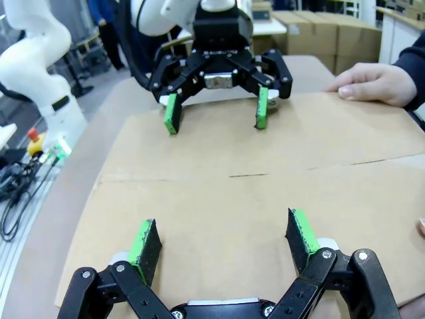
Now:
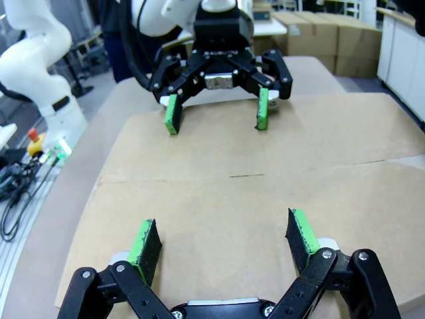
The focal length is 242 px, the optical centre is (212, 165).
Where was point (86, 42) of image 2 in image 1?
[86, 42]
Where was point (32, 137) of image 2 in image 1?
[32, 137]
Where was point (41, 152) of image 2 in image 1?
[41, 152]
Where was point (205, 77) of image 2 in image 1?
[205, 76]
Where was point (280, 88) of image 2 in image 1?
[280, 88]
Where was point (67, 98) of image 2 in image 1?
[67, 97]
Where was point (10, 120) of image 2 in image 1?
[10, 120]
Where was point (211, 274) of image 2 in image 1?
[210, 272]
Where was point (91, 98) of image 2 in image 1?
[91, 98]
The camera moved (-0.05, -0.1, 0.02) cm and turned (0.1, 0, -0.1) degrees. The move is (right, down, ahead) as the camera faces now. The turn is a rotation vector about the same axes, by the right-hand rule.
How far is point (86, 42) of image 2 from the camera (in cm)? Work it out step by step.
Match in image 1: (86, 42)
Lens distortion: too large to triangulate
Estimated depth ~ 322.2 cm
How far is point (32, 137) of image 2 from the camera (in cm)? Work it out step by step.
Match in image 1: (32, 137)
Lens distortion: too large to triangulate
Estimated depth ~ 68.3 cm
